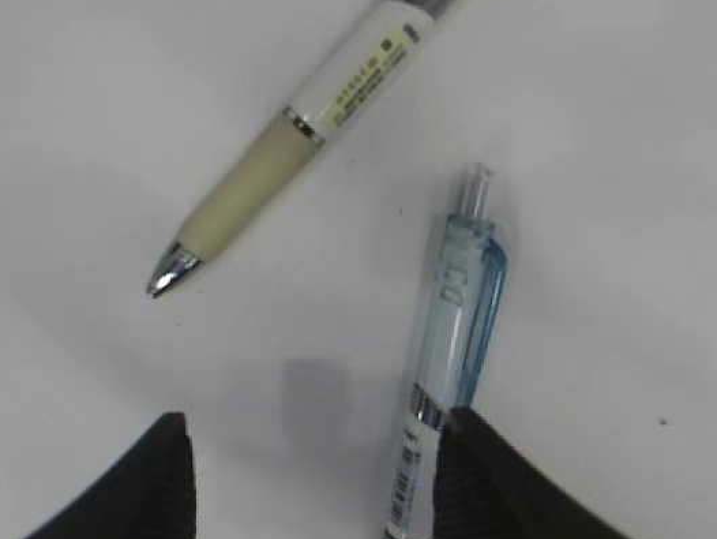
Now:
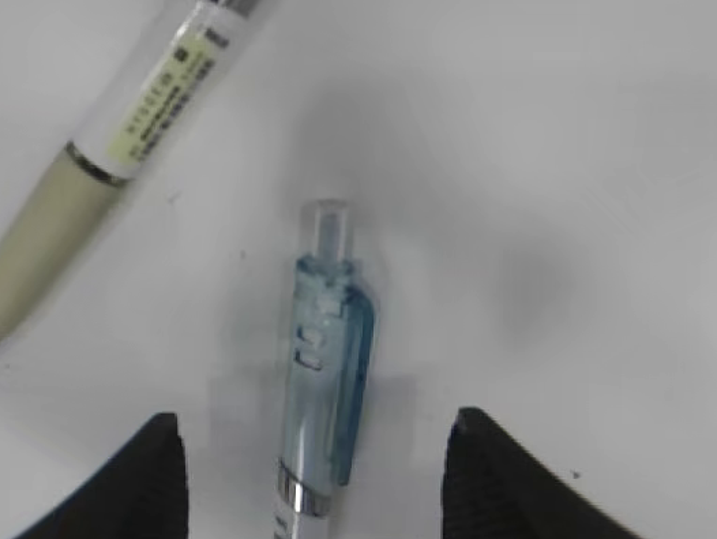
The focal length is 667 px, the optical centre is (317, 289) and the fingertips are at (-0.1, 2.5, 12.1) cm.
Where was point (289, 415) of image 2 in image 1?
[428, 343]
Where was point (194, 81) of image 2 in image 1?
[390, 66]
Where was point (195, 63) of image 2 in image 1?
[395, 52]
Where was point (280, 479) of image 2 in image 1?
[413, 399]
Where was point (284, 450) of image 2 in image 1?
[420, 374]
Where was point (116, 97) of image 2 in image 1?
[327, 74]
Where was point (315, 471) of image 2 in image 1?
[446, 392]
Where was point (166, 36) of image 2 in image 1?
[377, 29]
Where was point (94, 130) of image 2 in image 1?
[307, 98]
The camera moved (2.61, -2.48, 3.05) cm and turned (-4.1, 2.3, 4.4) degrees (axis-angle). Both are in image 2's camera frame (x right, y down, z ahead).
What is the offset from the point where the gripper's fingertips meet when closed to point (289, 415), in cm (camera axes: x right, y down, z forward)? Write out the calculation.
In image 1: (428, 343)
Lens distortion: small
Without the rotation = (428, 343) rotated by (4.1, -2.3, -4.4) degrees = (402, 287)
Parallax in y = 287 - 415 = -128 px
Pixels from centre = 287 - 289 = -2 px
Depth = (focal length × move down - pixels from centre × move ahead) / parallax = (667 × (-2.48) - (-2) × 3.05) / (-128) = (-1654.16 - (-6.1)) / (-128) = -1648.06 / (-128) = 12.9 cm
Right of the camera = (x - centre x) × depth / focal length = (289 - 317) × 12.9 / 667 = -0.5 cm
Down from the camera = (y - centre y) × depth / focal length = (415 - 289) × 12.9 / 667 = 2.4 cm
Offset = (right, down, depth) - fingertips = (-0.5, 2.4, 12.9) - (-0.1, 2.5, 12.1) = (-0.4, -0.1, 0.8) cm
Is that point where the fingertips would close? maybe
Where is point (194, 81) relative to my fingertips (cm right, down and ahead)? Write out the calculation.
In image 1: (390, 66)
Lens distortion: small
Without the rotation = (390, 66) rotated by (4.1, -2.3, -4.4) degrees = (345, 8)
Parallax in x = 345 - 194 = 151 px
Pixels from centre = 345 - 317 = 28 px
Depth = (focal length × move right - pixels from centre × move ahead) / parallax = (667 × 2.61 - 28 × 3.05) / 151 = (1740.87 - 85.4) / 151 = 1655.47 / 151 = 11.0 cm
Right of the camera = (x - centre x) × depth / focal length = (194 - 317) × 11.0 / 667 = -2.0 cm
Down from the camera = (y - centre y) × depth / focal length = (81 - 289) × 11.0 / 667 = -3.4 cm
Offset = (right, down, depth) - fingertips = (-2.0, -3.4, 11.0) - (-0.1, 2.5, 12.1) = (-1.9, -5.9, -1.1) cm
Is that point where the fingertips would close? no
